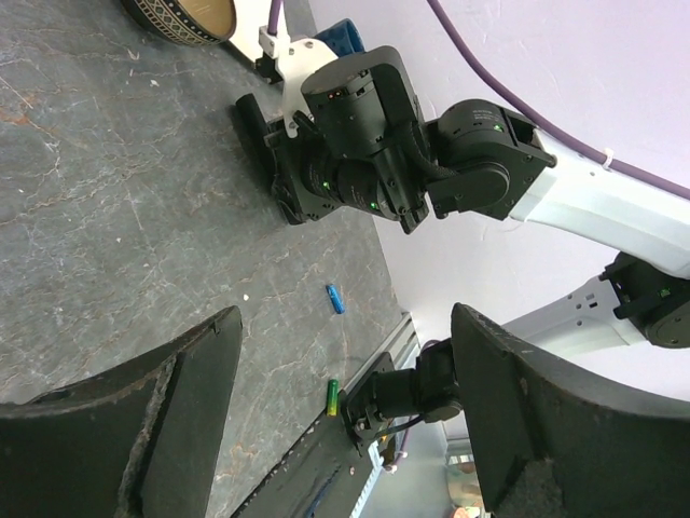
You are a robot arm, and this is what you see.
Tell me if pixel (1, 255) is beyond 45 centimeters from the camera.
no
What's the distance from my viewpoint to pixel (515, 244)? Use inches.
31
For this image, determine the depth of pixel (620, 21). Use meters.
0.69
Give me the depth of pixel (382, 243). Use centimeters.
85
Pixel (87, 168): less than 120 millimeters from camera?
no
